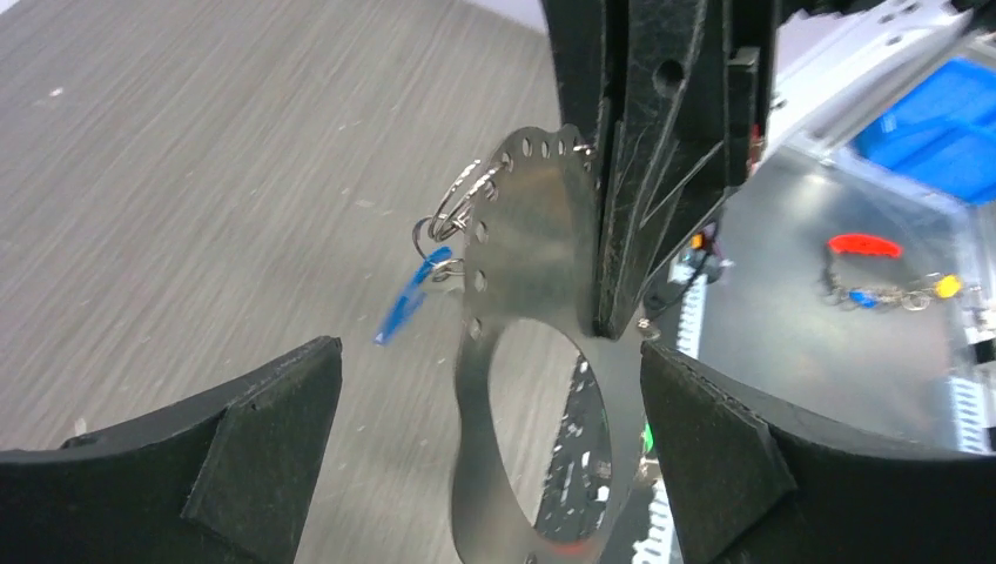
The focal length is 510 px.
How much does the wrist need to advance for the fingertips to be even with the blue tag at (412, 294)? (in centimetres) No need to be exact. 24 centimetres along the approach axis.
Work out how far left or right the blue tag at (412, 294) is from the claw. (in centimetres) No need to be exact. Estimate: 8 centimetres left.
